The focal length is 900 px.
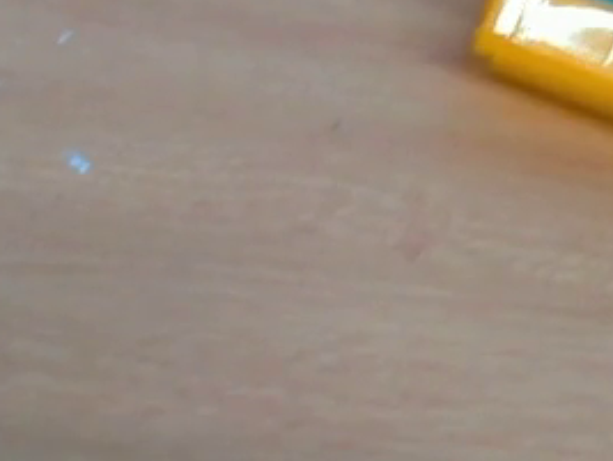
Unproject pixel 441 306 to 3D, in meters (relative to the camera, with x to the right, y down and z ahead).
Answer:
(0.041, 0.024, 0.281)

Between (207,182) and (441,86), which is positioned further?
(441,86)

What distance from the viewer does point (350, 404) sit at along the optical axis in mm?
250

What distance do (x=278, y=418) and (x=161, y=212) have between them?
79 mm

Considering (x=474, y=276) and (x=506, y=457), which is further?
(x=474, y=276)

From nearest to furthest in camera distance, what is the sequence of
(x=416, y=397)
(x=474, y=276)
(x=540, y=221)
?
(x=416, y=397) < (x=474, y=276) < (x=540, y=221)

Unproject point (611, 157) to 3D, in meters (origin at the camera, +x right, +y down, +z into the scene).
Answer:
(0.112, -0.026, 0.346)

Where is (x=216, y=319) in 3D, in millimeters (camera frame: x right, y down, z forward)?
(-26, 26, 259)

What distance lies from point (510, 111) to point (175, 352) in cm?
17.1

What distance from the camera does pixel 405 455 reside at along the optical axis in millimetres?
243

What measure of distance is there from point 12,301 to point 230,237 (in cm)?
7.0

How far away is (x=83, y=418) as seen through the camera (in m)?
0.229

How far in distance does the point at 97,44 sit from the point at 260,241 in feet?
0.336

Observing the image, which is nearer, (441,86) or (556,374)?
(556,374)

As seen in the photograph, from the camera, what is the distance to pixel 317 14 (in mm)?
365

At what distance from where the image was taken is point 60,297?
0.828 ft

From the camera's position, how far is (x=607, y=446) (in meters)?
0.260

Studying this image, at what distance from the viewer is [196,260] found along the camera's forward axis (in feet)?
0.891

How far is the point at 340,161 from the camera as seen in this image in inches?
12.33

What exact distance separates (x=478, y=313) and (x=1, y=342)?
143 mm

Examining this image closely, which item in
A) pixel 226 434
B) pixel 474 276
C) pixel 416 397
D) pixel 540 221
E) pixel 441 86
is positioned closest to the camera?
pixel 226 434

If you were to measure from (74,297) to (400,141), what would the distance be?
13.3 cm

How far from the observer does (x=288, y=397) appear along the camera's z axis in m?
0.247
